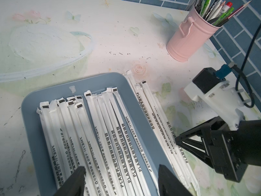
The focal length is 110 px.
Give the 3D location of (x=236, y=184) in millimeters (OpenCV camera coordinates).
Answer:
(255, 195, 277)

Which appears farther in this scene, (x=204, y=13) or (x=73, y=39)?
(x=204, y=13)

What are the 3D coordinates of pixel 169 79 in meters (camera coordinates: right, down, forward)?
(0.115, -0.050, 0.344)

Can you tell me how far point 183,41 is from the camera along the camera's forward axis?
13.79 inches

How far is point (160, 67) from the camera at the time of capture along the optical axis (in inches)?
13.86

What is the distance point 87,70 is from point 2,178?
225 millimetres

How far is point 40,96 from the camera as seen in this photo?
0.565ft

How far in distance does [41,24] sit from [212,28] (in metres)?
0.43

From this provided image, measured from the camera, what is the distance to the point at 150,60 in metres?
0.35

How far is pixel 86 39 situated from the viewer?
296 mm

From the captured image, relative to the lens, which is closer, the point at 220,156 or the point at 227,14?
the point at 220,156

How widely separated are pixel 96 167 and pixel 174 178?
0.14 meters

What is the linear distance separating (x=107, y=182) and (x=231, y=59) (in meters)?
0.66

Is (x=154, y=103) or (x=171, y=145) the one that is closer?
(x=171, y=145)

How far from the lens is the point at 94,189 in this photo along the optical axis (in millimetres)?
160

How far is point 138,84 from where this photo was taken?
0.949ft

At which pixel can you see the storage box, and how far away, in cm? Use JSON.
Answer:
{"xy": [31, 125], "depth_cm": 15.0}

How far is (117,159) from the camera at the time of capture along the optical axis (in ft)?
0.63
